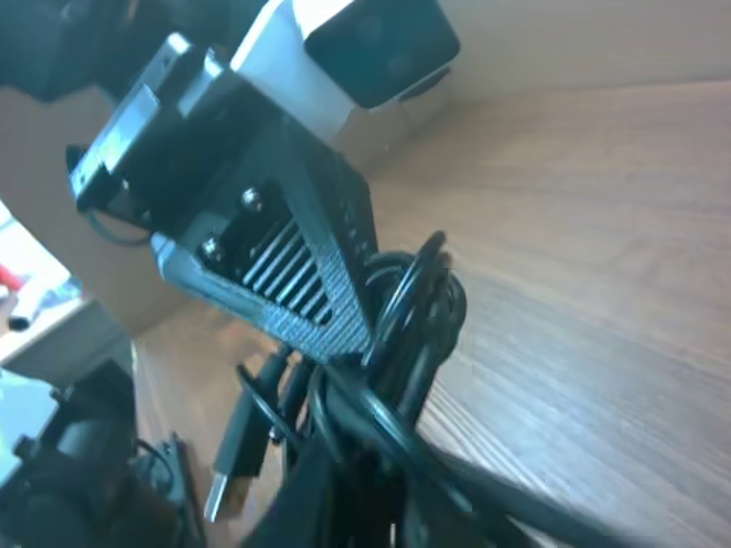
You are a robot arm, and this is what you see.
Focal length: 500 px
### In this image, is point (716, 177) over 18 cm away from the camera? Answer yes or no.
yes

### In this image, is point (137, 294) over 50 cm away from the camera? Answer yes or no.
yes

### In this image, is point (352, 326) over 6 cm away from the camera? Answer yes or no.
yes

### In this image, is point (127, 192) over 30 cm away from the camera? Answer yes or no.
no

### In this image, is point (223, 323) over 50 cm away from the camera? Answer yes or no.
yes

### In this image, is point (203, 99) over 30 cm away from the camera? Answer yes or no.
no

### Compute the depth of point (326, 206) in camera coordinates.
approximately 14.3 cm

